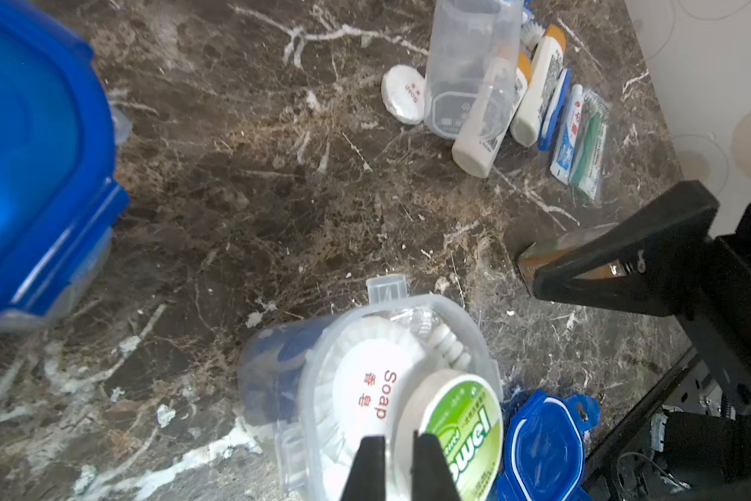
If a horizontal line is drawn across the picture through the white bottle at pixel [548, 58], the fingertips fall below it.
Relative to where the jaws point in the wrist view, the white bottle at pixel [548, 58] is 4.2 centimeters up.
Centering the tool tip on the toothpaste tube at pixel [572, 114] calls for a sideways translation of 18.8 centimeters right.
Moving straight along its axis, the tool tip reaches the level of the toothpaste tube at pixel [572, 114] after 38.1 centimeters.
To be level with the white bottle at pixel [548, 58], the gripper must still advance 37.1 centimeters.
